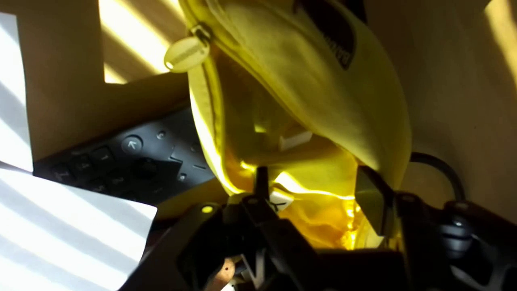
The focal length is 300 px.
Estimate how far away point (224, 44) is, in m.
0.130
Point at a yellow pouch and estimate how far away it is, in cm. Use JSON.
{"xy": [300, 111], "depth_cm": 13.7}
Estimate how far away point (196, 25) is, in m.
0.129
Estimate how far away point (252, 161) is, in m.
0.158
